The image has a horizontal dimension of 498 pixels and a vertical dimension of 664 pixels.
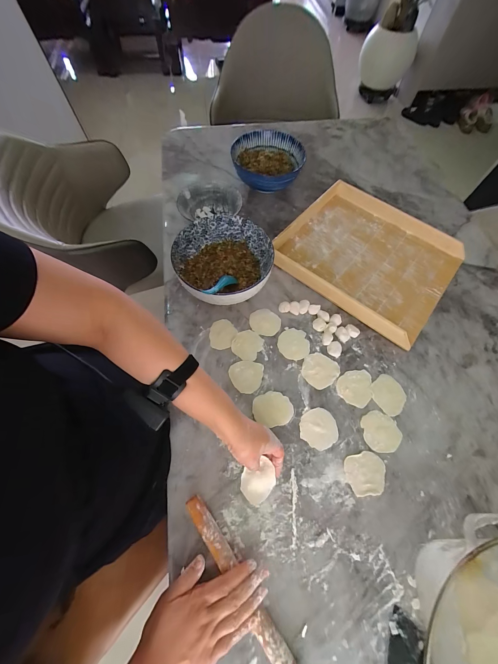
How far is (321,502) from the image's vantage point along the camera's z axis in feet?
1.402

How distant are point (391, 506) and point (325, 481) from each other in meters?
0.114

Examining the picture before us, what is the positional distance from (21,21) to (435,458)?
2.209 metres

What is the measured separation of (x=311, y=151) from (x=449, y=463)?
2.993ft

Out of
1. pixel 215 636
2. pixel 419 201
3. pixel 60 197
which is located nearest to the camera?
pixel 215 636

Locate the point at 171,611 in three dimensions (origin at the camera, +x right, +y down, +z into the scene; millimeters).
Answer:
(-103, 371, 333)

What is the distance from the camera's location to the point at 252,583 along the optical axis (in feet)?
1.155

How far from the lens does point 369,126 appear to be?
35.63 inches

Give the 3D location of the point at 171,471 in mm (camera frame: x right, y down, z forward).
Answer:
(-136, 245, 440)

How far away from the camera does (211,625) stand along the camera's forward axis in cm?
33.3

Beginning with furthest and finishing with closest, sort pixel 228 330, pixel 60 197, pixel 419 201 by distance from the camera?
pixel 60 197 > pixel 419 201 > pixel 228 330

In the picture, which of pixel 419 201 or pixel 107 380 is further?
pixel 419 201

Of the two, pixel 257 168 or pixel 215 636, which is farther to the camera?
pixel 257 168

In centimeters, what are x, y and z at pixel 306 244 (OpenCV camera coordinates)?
(15.1, -23.3, 66.2)

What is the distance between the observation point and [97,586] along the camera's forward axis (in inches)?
18.01

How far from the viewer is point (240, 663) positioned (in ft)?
1.137

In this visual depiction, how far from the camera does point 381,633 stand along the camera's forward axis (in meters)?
0.361

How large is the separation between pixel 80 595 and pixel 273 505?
39.0 centimetres

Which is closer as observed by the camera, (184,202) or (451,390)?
(451,390)

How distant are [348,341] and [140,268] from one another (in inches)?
26.60

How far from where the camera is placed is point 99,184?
965 millimetres

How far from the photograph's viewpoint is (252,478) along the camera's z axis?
1.409ft

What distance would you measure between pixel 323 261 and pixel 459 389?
0.400 m
